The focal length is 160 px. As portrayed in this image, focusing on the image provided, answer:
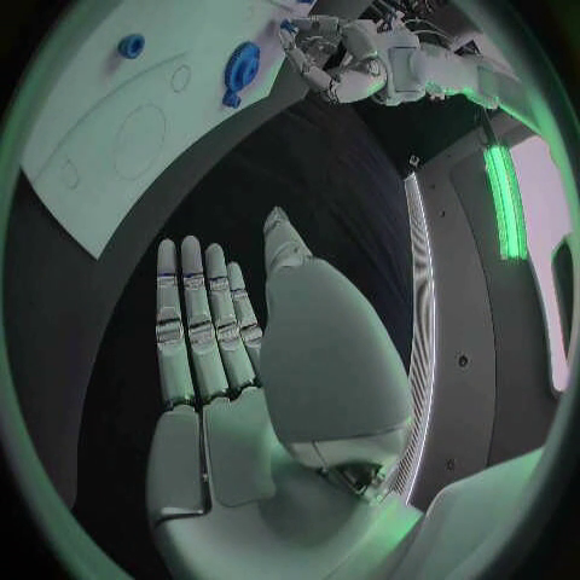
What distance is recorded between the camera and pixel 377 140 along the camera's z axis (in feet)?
5.381

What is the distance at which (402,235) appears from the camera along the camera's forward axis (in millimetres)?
1503

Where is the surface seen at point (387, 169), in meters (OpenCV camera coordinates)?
(1.257, -1.200, 1.589)

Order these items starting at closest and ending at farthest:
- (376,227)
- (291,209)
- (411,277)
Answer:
(291,209) → (376,227) → (411,277)

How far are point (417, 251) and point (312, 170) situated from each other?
64.52 inches

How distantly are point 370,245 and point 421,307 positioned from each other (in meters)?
1.022

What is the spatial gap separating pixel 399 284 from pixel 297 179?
1174 millimetres

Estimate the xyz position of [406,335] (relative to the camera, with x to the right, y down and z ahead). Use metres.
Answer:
(1.147, 0.349, 1.284)

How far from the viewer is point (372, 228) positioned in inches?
45.07

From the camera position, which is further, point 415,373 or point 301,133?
point 415,373

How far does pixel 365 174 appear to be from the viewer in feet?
4.061

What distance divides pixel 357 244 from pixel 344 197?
0.909ft

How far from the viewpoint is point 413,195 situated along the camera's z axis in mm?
1756

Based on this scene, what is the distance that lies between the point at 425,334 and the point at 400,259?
71.2cm

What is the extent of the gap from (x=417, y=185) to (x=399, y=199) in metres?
0.591

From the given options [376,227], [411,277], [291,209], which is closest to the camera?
[291,209]

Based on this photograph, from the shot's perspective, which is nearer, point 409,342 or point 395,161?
point 409,342

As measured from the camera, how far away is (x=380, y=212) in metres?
1.261

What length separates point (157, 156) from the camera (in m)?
0.118

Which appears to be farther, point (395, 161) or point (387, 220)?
point (395, 161)

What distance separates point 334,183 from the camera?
97.3cm

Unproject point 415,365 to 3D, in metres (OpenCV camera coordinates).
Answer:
(1.287, 0.608, 1.262)

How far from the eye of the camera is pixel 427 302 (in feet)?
4.605
